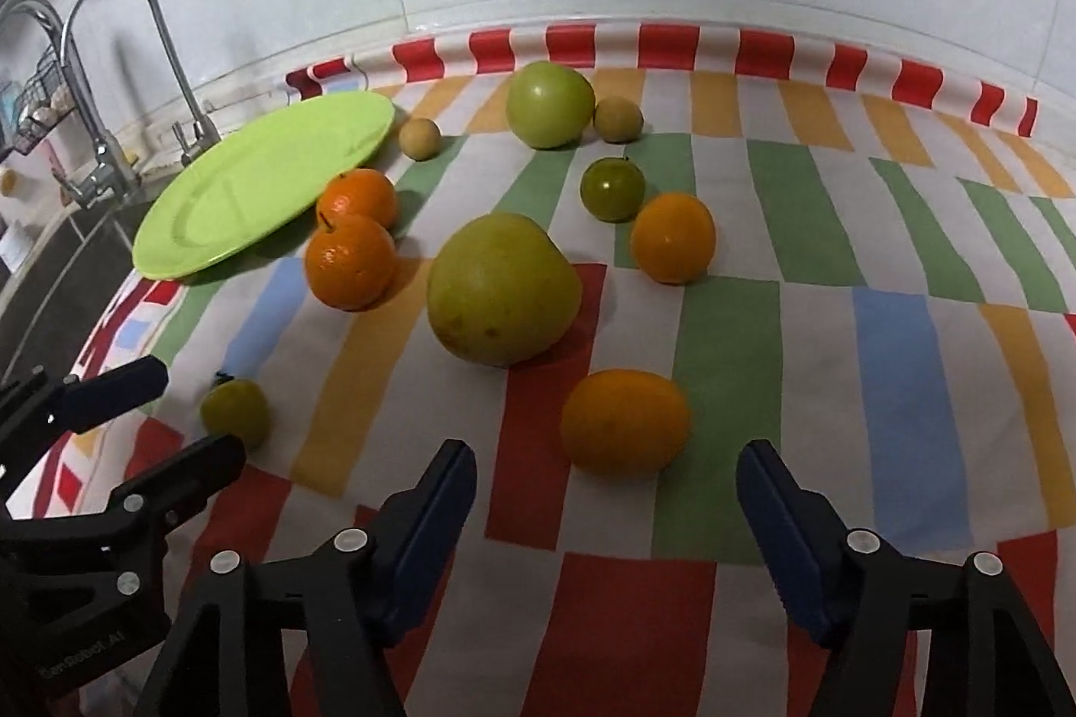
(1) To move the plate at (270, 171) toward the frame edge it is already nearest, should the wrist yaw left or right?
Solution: Right
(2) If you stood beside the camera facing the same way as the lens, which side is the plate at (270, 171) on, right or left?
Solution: Left
